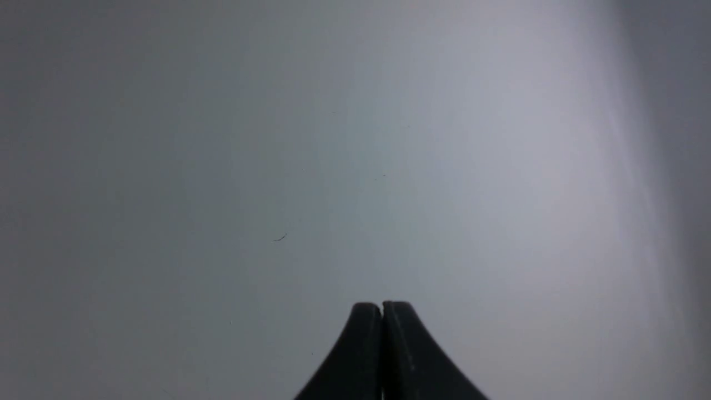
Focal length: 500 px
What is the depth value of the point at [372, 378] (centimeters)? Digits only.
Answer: 8.3
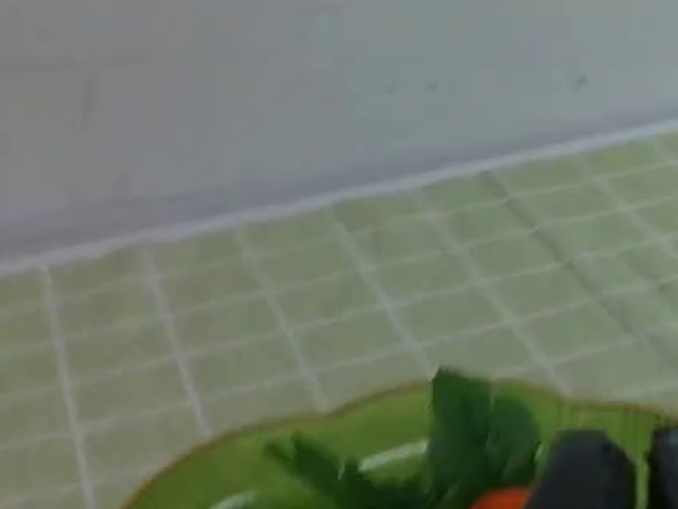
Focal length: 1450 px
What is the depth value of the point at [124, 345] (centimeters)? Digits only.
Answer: 69.4
